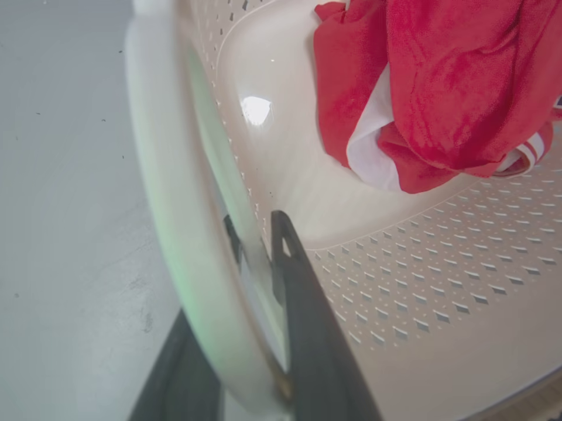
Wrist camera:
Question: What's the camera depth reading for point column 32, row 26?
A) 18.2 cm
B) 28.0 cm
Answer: A

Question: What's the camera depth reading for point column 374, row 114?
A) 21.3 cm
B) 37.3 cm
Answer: A

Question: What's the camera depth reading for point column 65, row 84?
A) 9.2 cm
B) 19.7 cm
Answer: B

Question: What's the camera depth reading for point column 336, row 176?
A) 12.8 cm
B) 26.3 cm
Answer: B

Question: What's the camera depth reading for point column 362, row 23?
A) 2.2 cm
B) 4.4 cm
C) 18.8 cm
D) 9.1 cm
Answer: C

